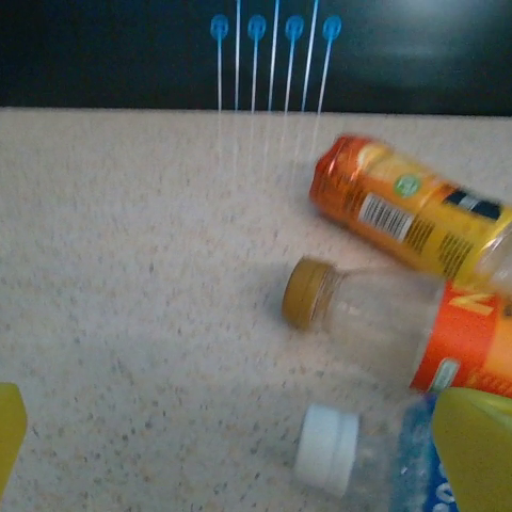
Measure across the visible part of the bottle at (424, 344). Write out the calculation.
Actual size ≈ 5.3 cm
Edge pixels: (415, 388), (438, 278)
Size in pixels = √((438 - 415)² + (388 - 278)²) = 112 px
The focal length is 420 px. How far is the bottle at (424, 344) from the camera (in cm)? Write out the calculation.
Distance from the camera = focal length · actual size / size in pixels = 420 · 5.3 / 112 = 19.9 cm
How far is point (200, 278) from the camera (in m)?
0.276
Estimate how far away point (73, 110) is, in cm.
46.6
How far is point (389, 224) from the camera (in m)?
0.264
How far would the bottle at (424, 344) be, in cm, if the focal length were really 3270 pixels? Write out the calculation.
Distance from the camera = focal length · actual size / size in pixels = 3270 · 5.3 / 112 = 154.7 cm
